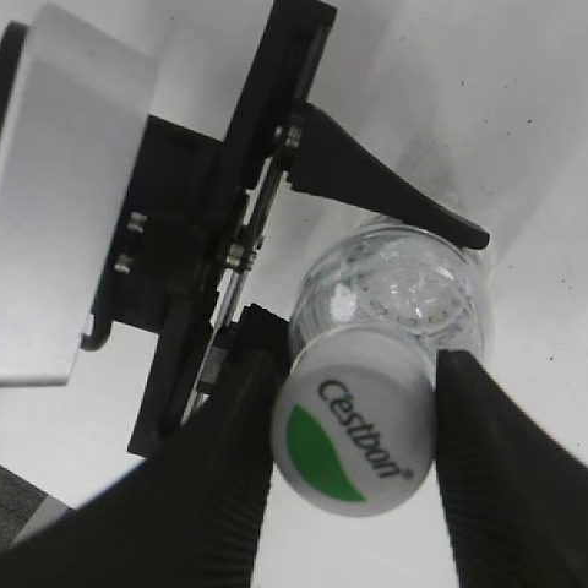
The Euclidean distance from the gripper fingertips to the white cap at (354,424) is 17 millimetres.
